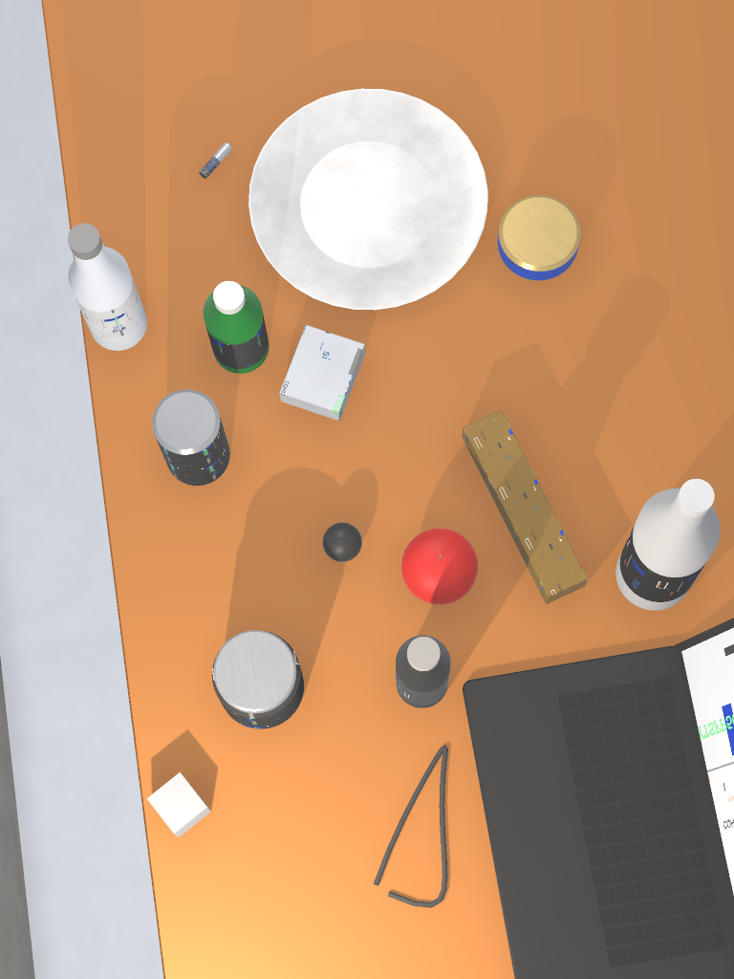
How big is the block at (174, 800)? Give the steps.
Physical span ~ 4.7 cm
Endpoints: (163, 785), (193, 824)
Span in the image = sqrt((193 - 163)**2 + (824 - 785)**2) = 49 px
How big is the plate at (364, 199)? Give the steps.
Physical span ~ 25.1 cm
Endpoints: (248, 199), (486, 199)
Span in the image = 486 - 248 = 238 px
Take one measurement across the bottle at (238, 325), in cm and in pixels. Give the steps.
Physical span ~ 5.7 cm
Endpoints: (208, 333), (264, 319)
Span in the image = sqrt((264 - 208)**2 + (333 - 319)**2) = 58 px
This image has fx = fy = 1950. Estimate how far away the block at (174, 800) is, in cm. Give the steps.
Depth = focal length * physical span / span in the image = 1950 * 4.7 / 49 = 187.0 cm
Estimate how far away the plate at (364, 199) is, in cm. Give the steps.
Depth = focal length * physical span / span in the image = 1950 * 25.1 / 238 = 205.7 cm
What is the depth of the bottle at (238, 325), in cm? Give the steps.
Depth = focal length * physical span / span in the image = 1950 * 5.7 / 58 = 191.6 cm
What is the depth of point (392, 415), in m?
2.02
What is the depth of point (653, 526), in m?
1.76
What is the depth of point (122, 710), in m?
2.81
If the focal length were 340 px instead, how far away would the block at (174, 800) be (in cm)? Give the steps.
Depth = focal length * physical span / span in the image = 340 * 4.7 / 49 = 32.6 cm
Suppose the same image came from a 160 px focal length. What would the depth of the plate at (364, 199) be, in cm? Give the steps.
Depth = focal length * physical span / span in the image = 160 * 25.1 / 238 = 16.9 cm
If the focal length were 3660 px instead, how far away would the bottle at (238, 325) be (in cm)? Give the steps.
Depth = focal length * physical span / span in the image = 3660 * 5.7 / 58 = 359.7 cm
